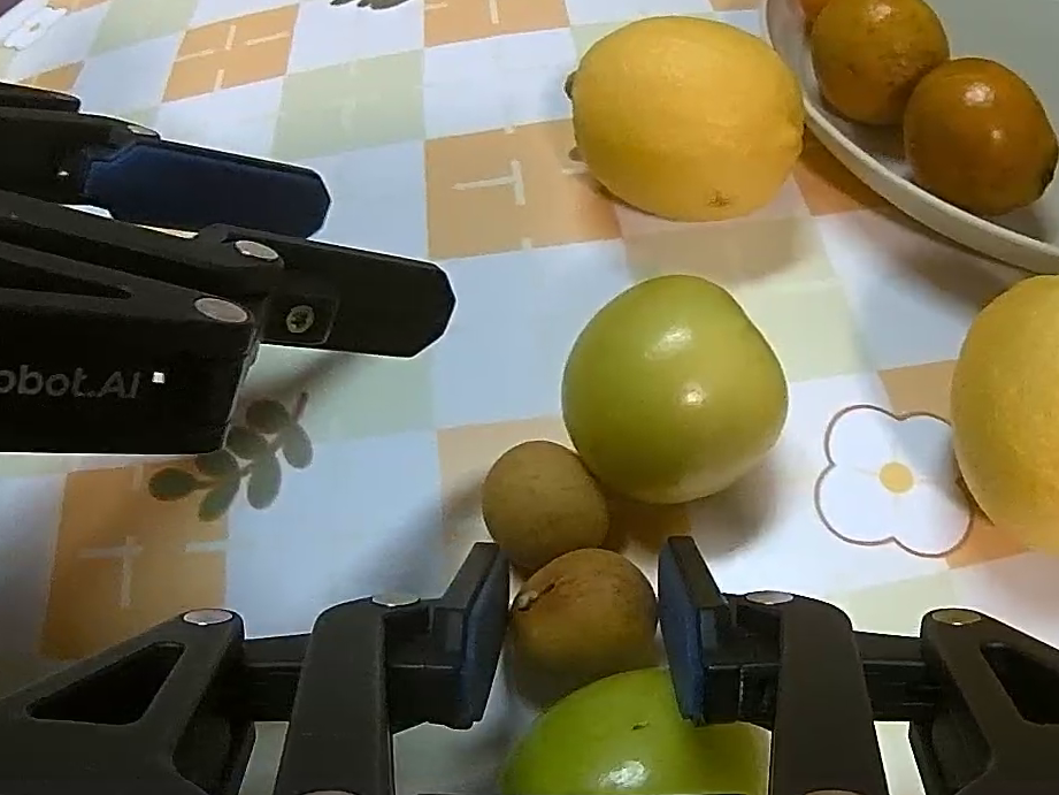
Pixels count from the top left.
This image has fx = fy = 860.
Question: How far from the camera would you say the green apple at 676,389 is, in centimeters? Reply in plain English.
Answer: The camera is separated from the green apple at 676,389 by 16.5 cm.

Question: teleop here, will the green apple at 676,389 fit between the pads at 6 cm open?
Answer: yes

